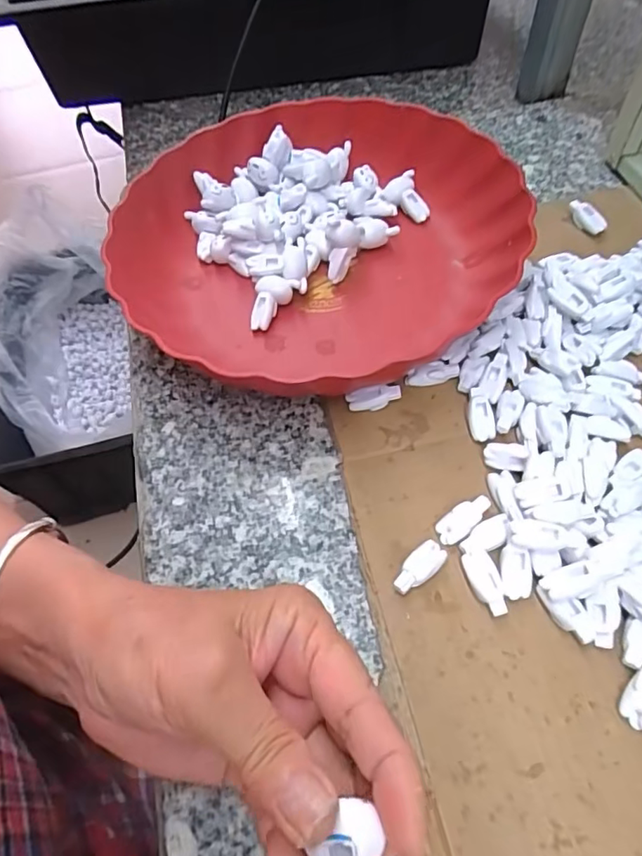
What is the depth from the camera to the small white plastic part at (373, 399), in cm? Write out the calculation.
Edge pixels: (347, 403), (401, 392)
Physical size across the line of sight ≈ 3.0 cm
Size in pixels = √((401 - 347)² + (403 - 392)²) = 55 px
Focal length ≈ 550 px
Depth = focal length · physical size / size in pixels = 550 · 3.0 / 55 = 30.0 cm
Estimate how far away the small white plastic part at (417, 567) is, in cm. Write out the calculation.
Edge pixels: (440, 545), (395, 590)
Physical size across the line of sight ≈ 2.9 cm
Size in pixels = √((440 - 395)² + (590 - 545)²) = 64 px
Depth = focal length · physical size / size in pixels = 550 · 2.9 / 64 = 24.9 cm
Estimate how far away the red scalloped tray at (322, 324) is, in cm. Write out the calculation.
Edge pixels: (102, 248), (535, 245)
Physical size across the line of sight ≈ 27.9 cm
Size in pixels = √((535 - 102)² + (248 - 245)²) = 433 px
Depth = focal length · physical size / size in pixels = 550 · 27.9 / 433 = 35.4 cm
